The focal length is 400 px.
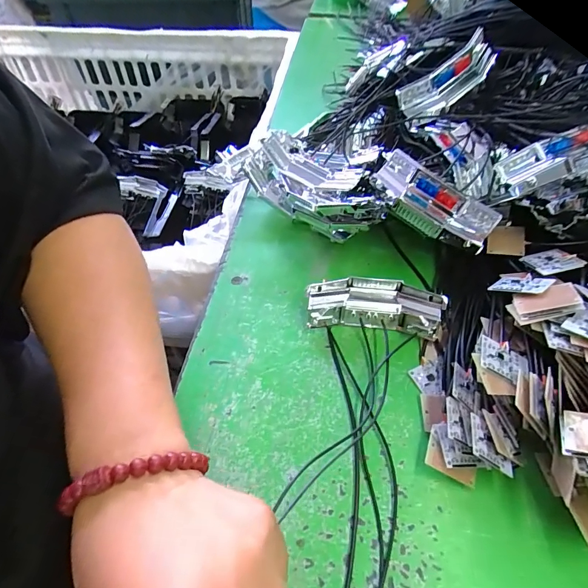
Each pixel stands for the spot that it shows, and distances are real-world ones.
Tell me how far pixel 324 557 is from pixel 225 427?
3.73 inches

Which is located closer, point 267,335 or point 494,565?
point 494,565

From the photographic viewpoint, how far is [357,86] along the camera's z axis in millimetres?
430

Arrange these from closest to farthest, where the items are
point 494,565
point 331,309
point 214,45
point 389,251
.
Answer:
1. point 494,565
2. point 331,309
3. point 389,251
4. point 214,45

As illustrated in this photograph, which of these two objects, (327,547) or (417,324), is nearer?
(327,547)

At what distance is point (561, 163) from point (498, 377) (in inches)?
5.86

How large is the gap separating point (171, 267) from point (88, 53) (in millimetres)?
784

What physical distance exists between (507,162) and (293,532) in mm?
281

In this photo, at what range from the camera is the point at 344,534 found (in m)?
0.22

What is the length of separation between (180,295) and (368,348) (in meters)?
0.23

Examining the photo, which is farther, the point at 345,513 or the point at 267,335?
the point at 267,335

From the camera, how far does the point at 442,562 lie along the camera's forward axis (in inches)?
8.35

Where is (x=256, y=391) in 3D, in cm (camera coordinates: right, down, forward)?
(-2.6, 6.8, 27.6)

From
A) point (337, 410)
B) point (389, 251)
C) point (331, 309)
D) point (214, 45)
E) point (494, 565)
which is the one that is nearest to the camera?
point (494, 565)

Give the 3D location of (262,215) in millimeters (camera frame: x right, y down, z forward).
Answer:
(-31, -77, 390)

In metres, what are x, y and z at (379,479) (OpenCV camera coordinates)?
(0.051, 0.111, 0.238)

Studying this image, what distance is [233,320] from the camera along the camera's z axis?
1.034 ft

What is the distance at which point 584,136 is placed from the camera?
271 millimetres

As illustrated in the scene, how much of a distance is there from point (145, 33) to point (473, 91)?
2.602 ft

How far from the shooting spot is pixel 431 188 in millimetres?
296

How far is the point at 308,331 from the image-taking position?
0.999 ft

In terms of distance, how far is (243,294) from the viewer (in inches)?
12.98

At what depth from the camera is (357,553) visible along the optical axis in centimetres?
21.6
